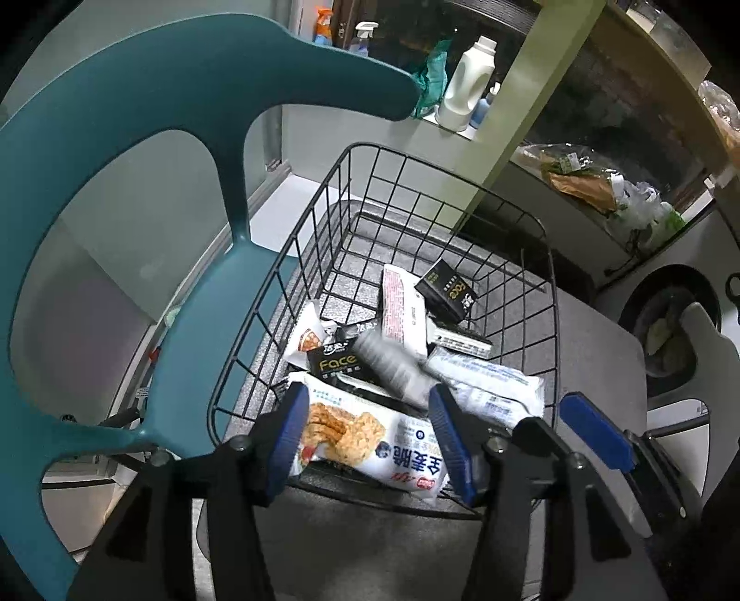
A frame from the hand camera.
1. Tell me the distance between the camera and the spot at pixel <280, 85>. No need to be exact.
~20 centimeters.
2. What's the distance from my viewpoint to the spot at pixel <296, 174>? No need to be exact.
~100 centimeters.
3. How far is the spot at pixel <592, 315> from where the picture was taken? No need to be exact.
~38 centimeters.
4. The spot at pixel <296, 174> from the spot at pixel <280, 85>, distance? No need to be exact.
~88 centimeters.
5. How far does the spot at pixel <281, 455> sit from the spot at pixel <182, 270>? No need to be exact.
~81 centimeters.
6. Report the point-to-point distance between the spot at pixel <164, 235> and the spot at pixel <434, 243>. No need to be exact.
~64 centimeters.
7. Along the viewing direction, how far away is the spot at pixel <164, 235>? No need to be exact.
~56 centimeters.
